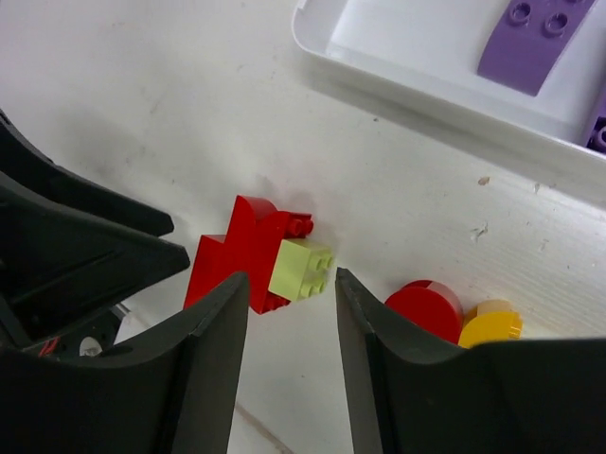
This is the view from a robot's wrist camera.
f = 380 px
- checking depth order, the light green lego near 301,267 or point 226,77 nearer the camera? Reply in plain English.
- It's the light green lego near 301,267.
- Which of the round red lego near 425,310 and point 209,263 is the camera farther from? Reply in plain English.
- My answer is point 209,263.
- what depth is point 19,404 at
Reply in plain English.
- I'd say 3.3 cm.
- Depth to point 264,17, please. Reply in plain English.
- I'd say 25.5 cm.
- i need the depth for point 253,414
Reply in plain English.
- 25.7 cm, roughly.
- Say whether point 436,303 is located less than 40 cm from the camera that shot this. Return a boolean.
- True
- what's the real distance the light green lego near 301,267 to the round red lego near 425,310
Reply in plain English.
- Estimated: 6.9 cm.
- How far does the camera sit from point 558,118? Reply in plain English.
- 17.9 cm.
